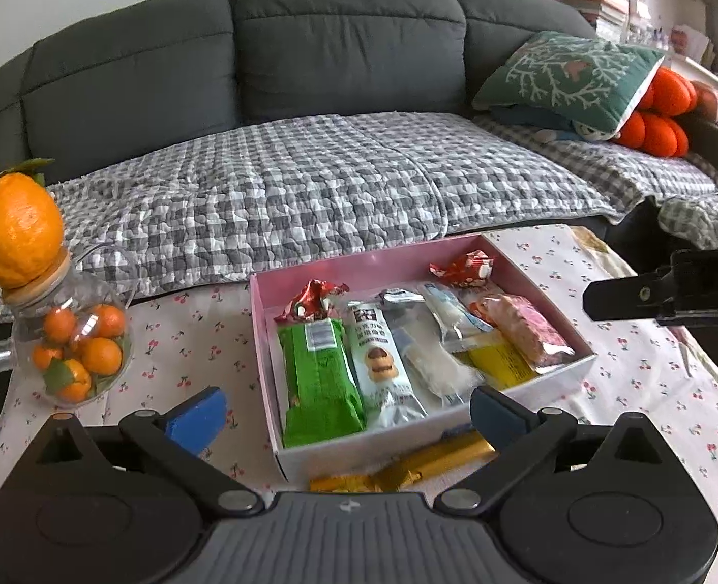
Please tell me the depth of the surface at (x=144, y=458) as seen from the camera. -> roughly 7.3 cm
How far away from the viewer does the desk seen at (x=647, y=388) sit? -> roughly 27.1 cm
camera distance: the surface at (x=79, y=330) less than the surface at (x=347, y=196)? Write 1 for yes and 0 for no. -> 1
Depth estimate for the surface at (x=269, y=205), please. -> roughly 42.4 cm
Determine whether the surface at (x=125, y=53) is located at a distance greater than 30 cm from the camera. Write 1 for yes and 0 for no. -> 1
Say the depth of the surface at (x=590, y=97). -> roughly 58.0 cm
depth of the surface at (x=233, y=440) -> roughly 26.5 cm
